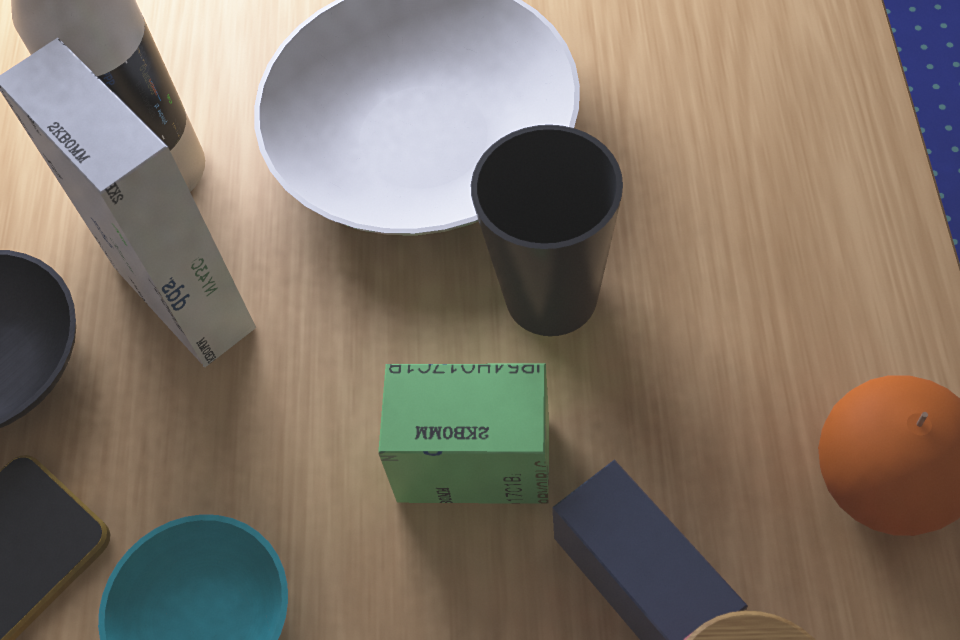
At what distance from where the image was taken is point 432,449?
547 millimetres

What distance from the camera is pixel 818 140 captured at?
0.69 meters

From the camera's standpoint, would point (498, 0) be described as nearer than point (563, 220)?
No

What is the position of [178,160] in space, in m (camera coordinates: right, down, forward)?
(-0.173, -0.091, 0.687)

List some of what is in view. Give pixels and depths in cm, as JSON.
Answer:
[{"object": "block", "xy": [639, 558], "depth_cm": 53.5}, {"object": "cup", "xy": [548, 207], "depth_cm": 63.0}]

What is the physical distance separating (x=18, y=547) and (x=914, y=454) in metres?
0.43

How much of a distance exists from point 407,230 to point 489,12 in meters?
0.17

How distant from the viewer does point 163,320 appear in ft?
2.17

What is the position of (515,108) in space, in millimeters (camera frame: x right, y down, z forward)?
(21, -126, 714)

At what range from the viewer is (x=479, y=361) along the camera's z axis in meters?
0.64

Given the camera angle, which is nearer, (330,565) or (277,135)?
(330,565)

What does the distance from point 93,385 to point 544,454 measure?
0.26 m

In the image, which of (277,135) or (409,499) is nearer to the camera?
(409,499)

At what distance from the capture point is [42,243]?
70.1cm

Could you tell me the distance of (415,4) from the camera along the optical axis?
73.4cm

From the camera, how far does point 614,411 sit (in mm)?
621

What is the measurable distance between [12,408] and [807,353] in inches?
16.66

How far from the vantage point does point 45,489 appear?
614 mm
